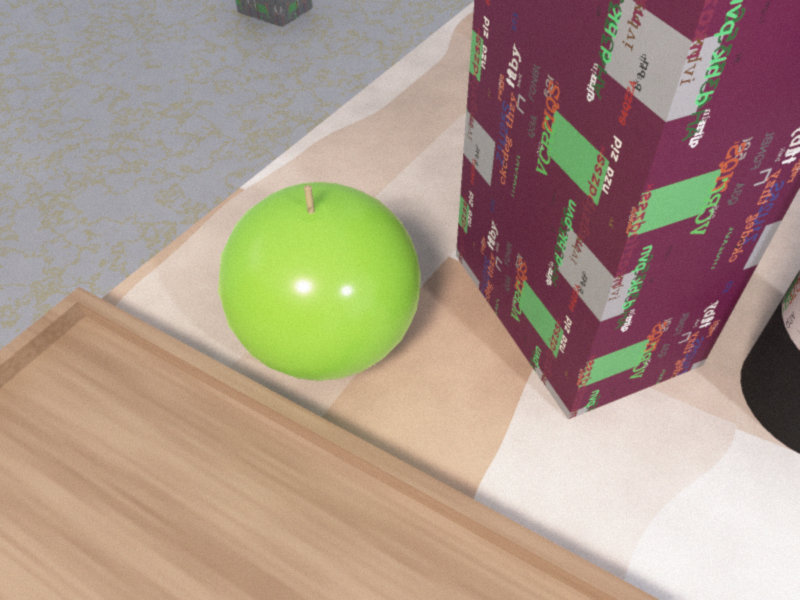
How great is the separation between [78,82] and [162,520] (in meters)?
2.034

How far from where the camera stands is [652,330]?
22.9 centimetres

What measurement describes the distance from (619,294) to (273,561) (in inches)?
5.36

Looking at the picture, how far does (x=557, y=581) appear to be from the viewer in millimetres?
212

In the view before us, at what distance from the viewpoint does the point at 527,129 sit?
21.6 centimetres

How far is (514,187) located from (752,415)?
0.408ft

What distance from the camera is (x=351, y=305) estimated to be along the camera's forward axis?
0.222m

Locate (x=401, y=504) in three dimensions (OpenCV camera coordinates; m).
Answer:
(0.001, 0.069, 0.229)

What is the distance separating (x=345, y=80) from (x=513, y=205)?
180.6 cm

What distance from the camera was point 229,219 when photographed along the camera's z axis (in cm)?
33.0

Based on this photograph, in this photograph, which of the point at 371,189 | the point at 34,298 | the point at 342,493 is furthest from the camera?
the point at 34,298

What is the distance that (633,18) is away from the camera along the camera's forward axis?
15.6cm

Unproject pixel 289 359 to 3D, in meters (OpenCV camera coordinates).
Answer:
(-0.038, 0.020, 0.231)

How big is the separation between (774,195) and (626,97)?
0.066 meters

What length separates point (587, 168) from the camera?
192mm

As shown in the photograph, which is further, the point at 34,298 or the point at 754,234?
the point at 34,298

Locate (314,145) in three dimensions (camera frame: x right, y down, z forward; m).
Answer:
(-0.046, -0.084, 0.369)

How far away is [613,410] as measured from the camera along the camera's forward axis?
0.840 ft

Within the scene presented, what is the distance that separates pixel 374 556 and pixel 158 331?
0.401ft

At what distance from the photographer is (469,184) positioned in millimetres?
272

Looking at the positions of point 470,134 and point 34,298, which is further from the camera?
point 34,298

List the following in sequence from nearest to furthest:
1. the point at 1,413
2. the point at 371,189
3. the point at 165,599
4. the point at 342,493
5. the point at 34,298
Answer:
the point at 165,599, the point at 342,493, the point at 1,413, the point at 371,189, the point at 34,298
